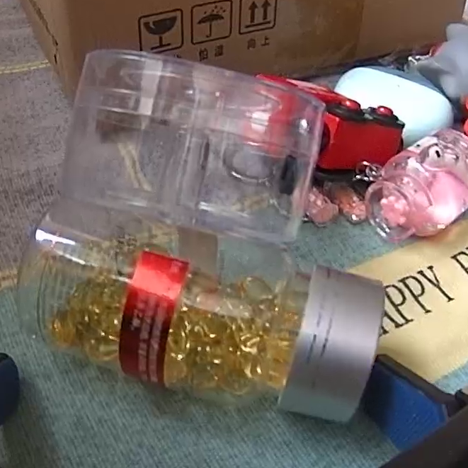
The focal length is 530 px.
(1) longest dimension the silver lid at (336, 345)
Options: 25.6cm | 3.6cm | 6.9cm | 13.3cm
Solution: 3.6cm
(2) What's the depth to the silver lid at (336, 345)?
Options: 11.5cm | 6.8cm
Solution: 11.5cm
